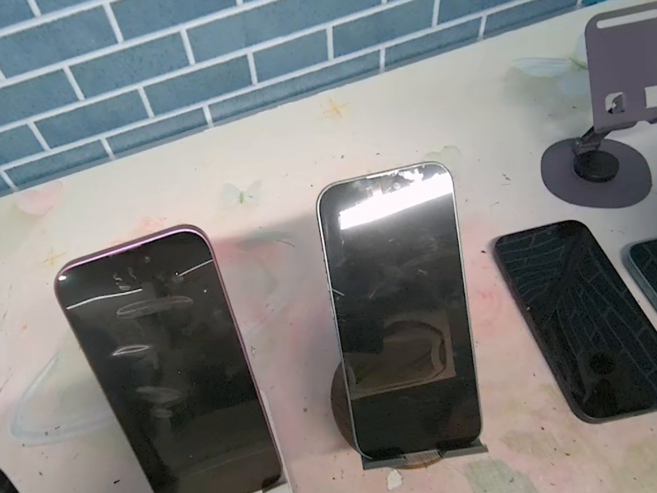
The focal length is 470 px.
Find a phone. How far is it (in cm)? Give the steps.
Location: (143, 301)
Edge pixels: (106, 397), (244, 350)
Apparent size = √((244 − 106)² + (397 − 350)²) = 146 px
Physical size ≈ 7.0 cm
Depth = focal length × physical size ÷ apparent size = 470 × 7.0 ÷ 146 = 22.5 cm
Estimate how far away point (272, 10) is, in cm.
47.9
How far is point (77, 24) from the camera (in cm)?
45.1
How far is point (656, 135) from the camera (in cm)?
41.4
